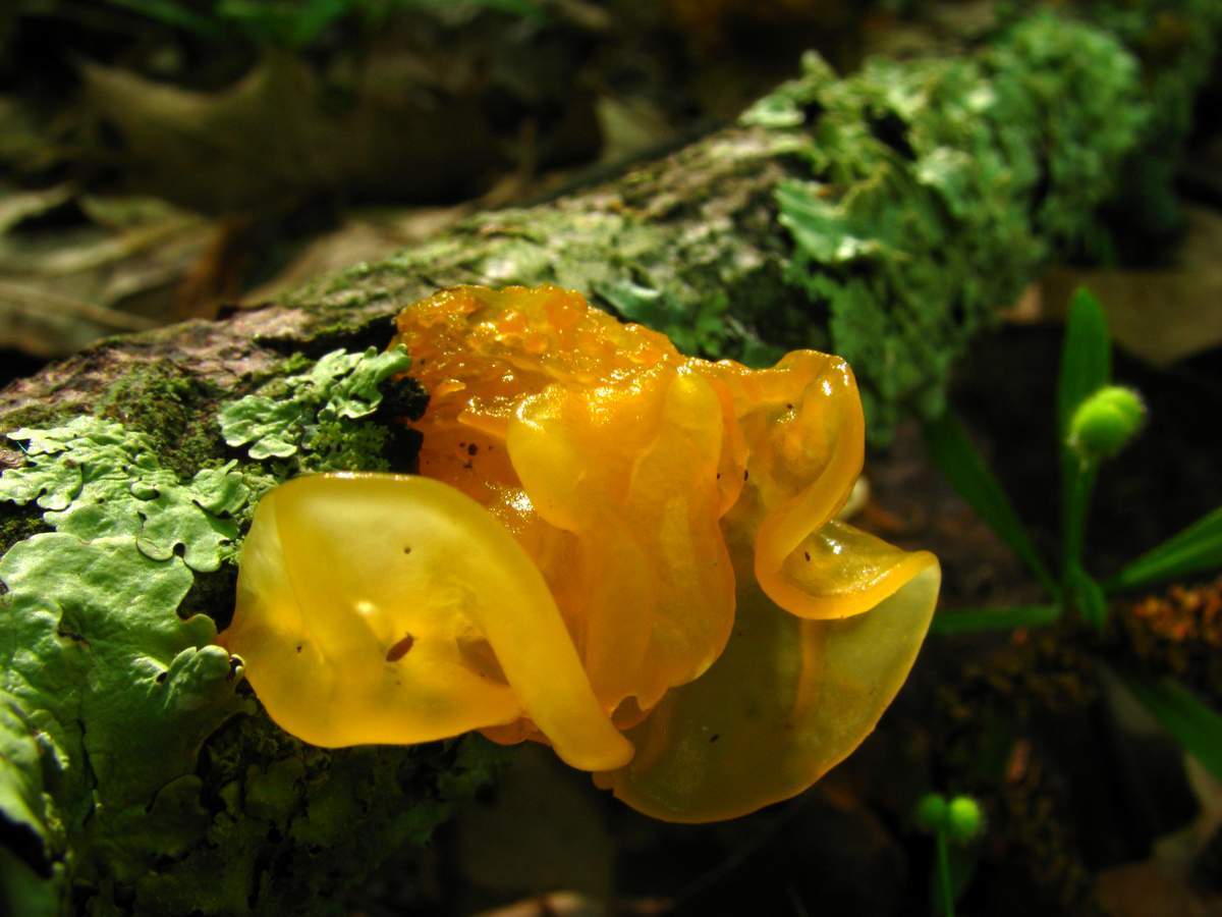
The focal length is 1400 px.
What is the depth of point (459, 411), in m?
0.069
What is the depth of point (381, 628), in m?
0.063
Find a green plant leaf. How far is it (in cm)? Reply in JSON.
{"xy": [1069, 395], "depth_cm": 9.9}
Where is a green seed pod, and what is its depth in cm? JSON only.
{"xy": [1106, 422], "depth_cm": 8.9}
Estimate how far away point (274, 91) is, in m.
0.129
